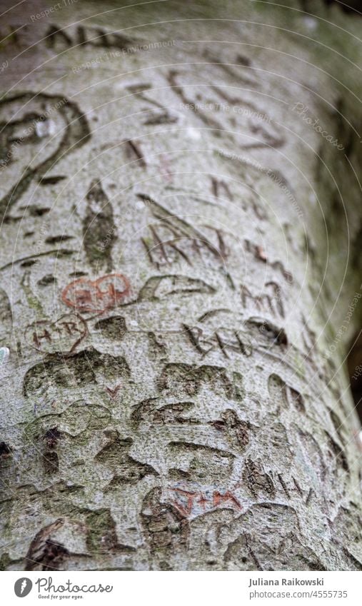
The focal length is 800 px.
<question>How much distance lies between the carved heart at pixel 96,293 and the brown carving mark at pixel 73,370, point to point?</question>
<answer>The distance is about 90 millimetres.</answer>
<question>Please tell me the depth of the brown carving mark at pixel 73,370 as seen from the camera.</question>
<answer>It's 686 millimetres away.</answer>
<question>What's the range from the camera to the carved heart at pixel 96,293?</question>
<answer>745 millimetres, roughly.</answer>
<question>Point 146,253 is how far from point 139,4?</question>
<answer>Around 345 millimetres.</answer>
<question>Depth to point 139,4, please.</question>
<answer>947 millimetres from the camera.</answer>
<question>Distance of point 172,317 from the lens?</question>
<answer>Roughly 735 millimetres.</answer>
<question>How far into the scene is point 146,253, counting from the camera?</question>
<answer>Looks like 784 millimetres.</answer>
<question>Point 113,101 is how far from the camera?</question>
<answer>Looks like 892 millimetres.</answer>
